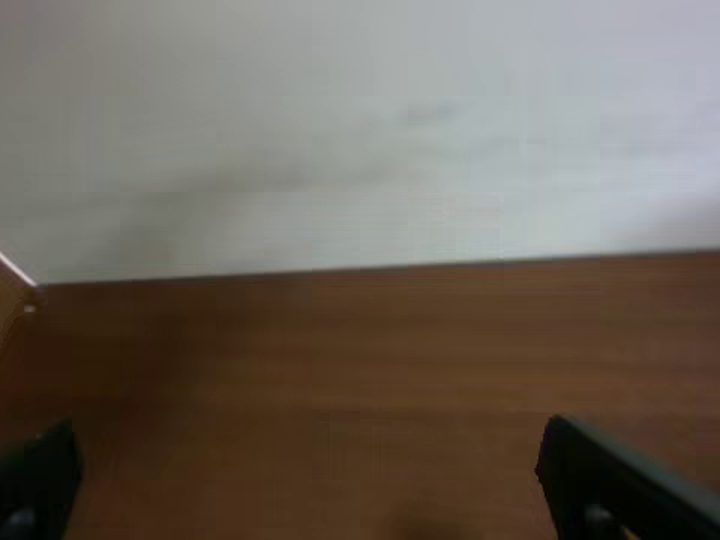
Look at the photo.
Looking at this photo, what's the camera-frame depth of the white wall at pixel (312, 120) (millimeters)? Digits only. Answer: 382
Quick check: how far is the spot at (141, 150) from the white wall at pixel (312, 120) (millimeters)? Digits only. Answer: 164
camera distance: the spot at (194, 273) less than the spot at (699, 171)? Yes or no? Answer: no
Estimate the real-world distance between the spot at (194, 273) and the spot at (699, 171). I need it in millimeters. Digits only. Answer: 488
